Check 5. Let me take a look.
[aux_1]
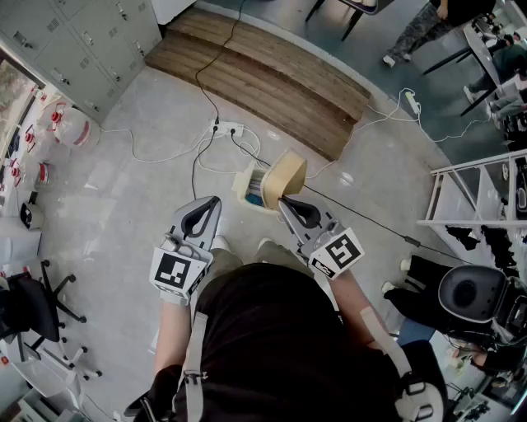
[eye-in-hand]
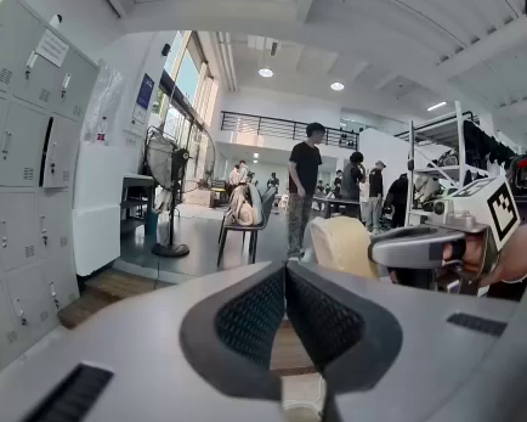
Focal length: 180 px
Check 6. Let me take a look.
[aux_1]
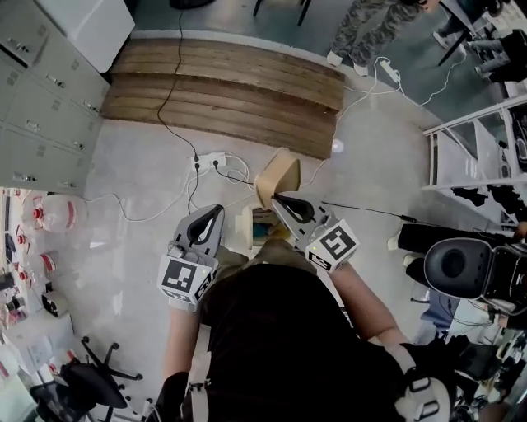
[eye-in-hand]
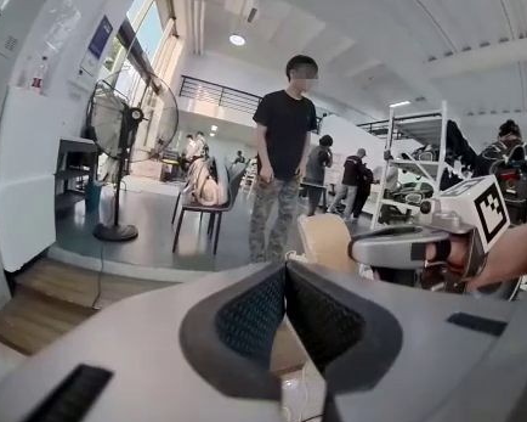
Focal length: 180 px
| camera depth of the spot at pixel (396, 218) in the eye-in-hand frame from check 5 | 3.50 m |
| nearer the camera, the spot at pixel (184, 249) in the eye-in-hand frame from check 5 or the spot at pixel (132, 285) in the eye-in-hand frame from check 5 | the spot at pixel (132, 285) in the eye-in-hand frame from check 5 |
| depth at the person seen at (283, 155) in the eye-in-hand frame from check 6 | 1.39 m |
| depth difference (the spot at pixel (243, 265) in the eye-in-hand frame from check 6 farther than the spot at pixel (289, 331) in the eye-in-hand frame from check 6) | 0.41 m |
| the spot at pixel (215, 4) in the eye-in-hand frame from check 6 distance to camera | 3.03 m |
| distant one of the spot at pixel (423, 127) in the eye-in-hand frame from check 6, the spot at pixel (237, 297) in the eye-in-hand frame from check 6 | the spot at pixel (423, 127) in the eye-in-hand frame from check 6 |
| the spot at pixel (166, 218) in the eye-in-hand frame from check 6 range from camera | 2.26 m |
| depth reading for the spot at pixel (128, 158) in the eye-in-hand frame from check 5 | 2.19 m |
